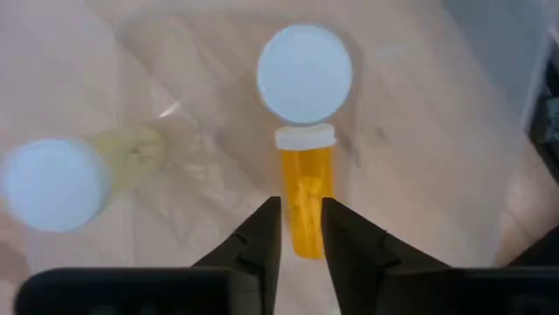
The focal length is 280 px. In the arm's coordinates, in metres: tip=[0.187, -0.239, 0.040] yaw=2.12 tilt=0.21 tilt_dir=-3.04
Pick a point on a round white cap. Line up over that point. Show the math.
Round white cap: at (315, 136)
Going straight down, the gripper lands at: (298, 194)
Offset right in the image ≈ 0.004 m
Offset up in the image ≈ 0.027 m
Image right, in the arm's axes = (cos(yaw), sin(yaw)) = (cos(2.12), sin(2.12)) = (-0.522, 0.853)
Image up, in the arm's axes = (-sin(yaw), cos(yaw)) = (-0.853, -0.522)
Move = offset right * image right + offset up * image up = 0.004 * (-0.522, 0.853) + 0.027 * (-0.853, -0.522) = (-0.025, -0.011) m
Target = tip + move = (0.187, -0.239) + (-0.025, -0.011) = (0.162, -0.250) m
Distance to move = sqrt((-0.025)^2 + (-0.011)^2) = 0.027 m
Lined up before moving (within 0.02 m)? 0.027 >= 0.02, so no
